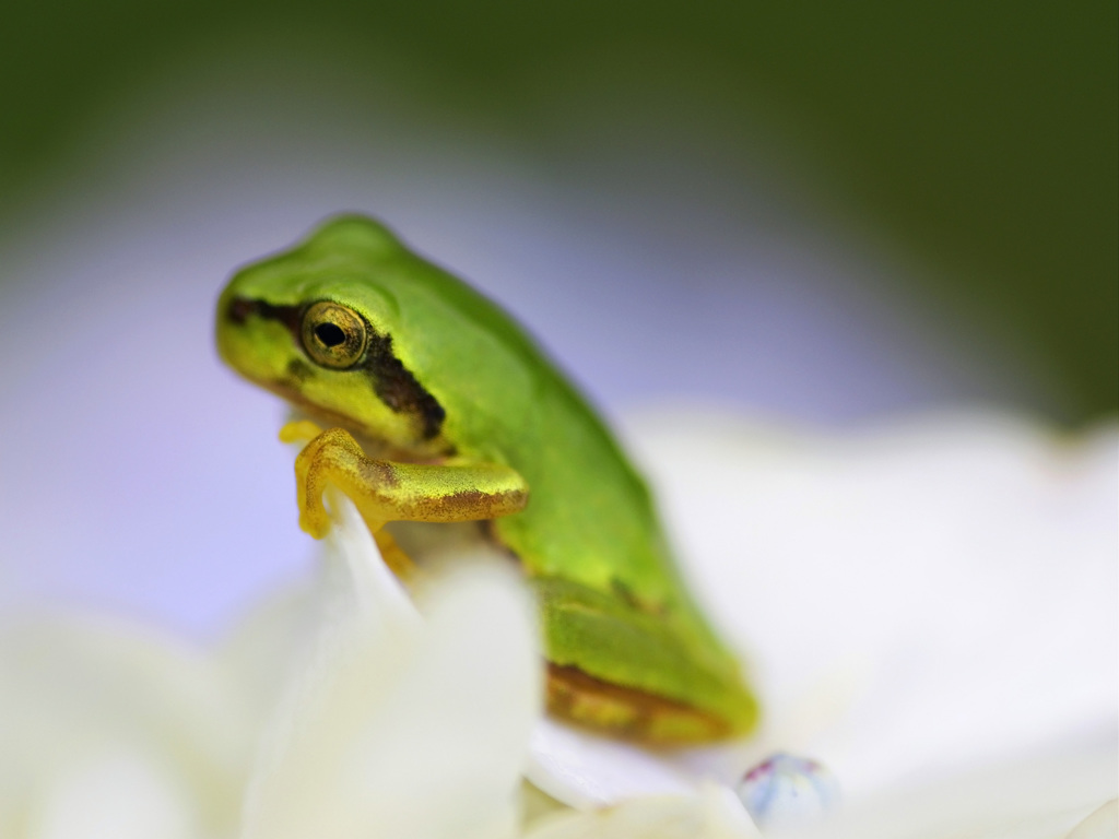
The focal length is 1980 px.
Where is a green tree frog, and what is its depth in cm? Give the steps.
Pixel: (485, 462)
Opposite edges: (275, 257), (741, 731)
Span in the image = √((741 − 275)² + (731 − 257)²) = 665 px
True span ≈ 2.7 cm
Depth = focal length × true span ÷ span in the image = 1980 × 2.7 ÷ 665 = 8.0 cm
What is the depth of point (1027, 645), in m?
0.081
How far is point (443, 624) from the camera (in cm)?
6.3
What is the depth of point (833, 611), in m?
0.088
